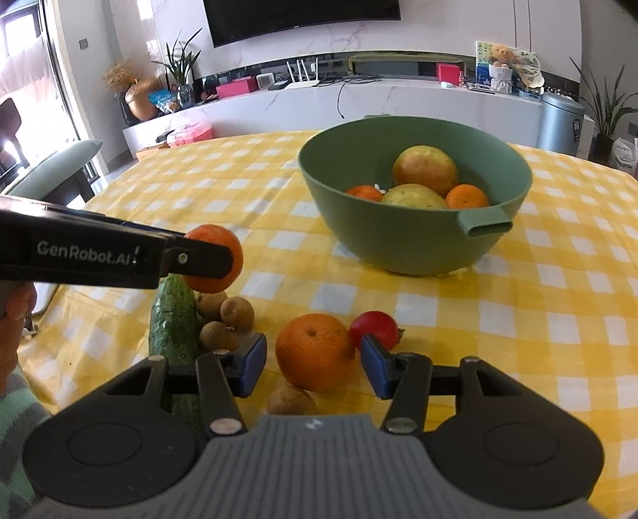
Who is nearer to the camera, point (497, 256) or point (218, 189)?
=> point (497, 256)
Who is nearer to the camera, point (137, 131) or point (234, 82)?
=> point (234, 82)
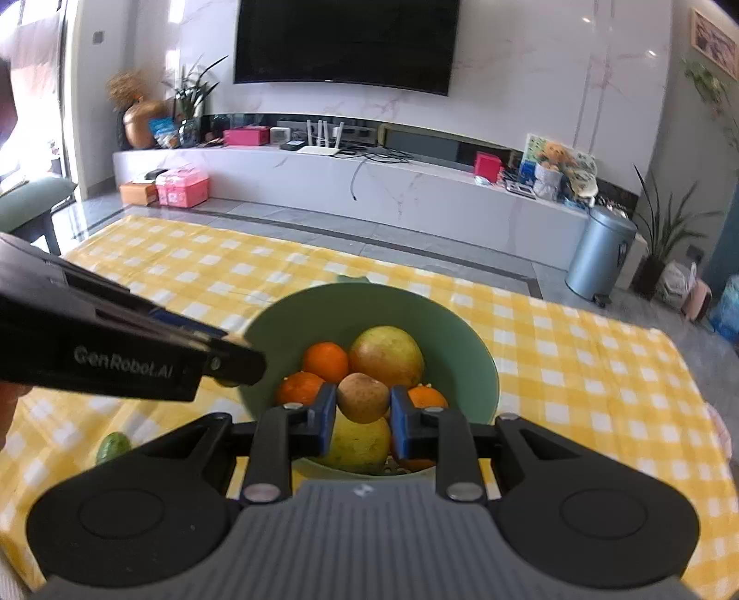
Who is nearer to the camera, point (337, 220) or point (420, 429)?
=> point (420, 429)
Who is nearer to the camera, point (132, 169) or point (368, 71)?
=> point (368, 71)
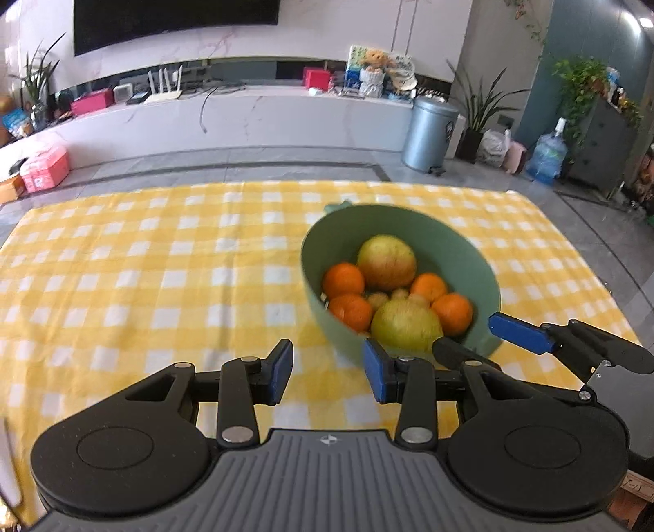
Who is nearer to the camera, point (288, 45) or point (493, 174)?
=> point (288, 45)
Who is nearer to the camera, point (515, 105) or point (357, 345)?
=> point (357, 345)
